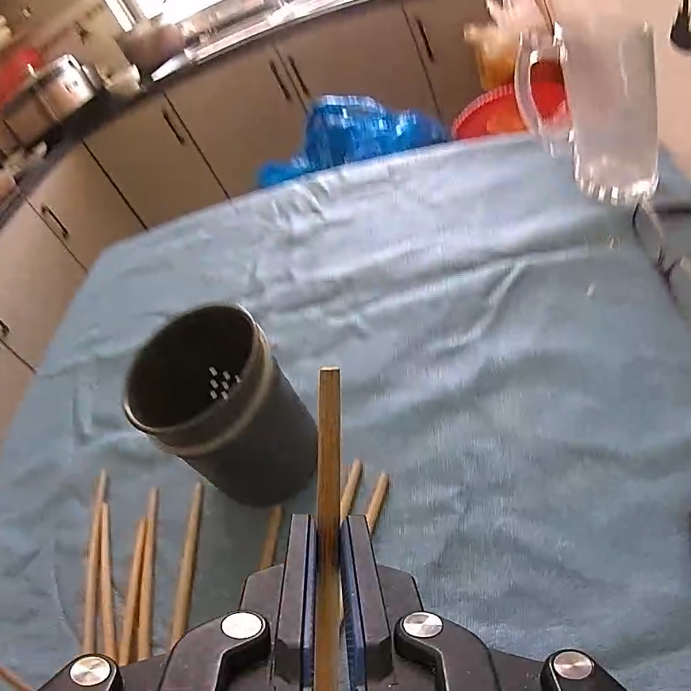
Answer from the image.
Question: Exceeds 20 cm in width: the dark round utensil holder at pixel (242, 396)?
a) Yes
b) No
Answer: b)

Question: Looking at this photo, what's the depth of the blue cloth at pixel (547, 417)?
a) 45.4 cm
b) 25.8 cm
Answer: b)

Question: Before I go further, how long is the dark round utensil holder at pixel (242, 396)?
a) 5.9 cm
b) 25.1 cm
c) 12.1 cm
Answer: c)

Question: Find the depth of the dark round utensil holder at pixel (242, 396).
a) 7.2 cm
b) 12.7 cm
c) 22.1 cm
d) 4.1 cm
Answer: c)

